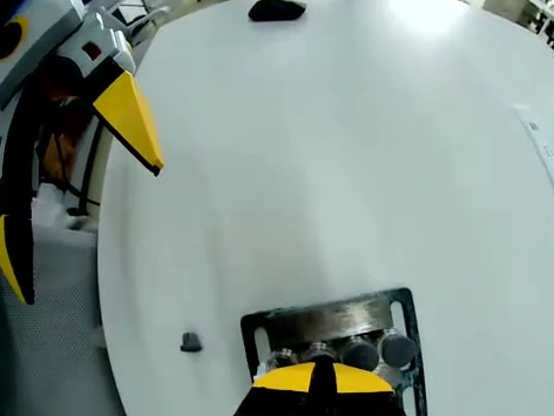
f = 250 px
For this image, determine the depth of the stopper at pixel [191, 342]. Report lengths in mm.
176 mm.
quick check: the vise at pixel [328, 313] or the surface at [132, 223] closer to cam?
The vise at pixel [328, 313].
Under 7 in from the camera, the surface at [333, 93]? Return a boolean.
False
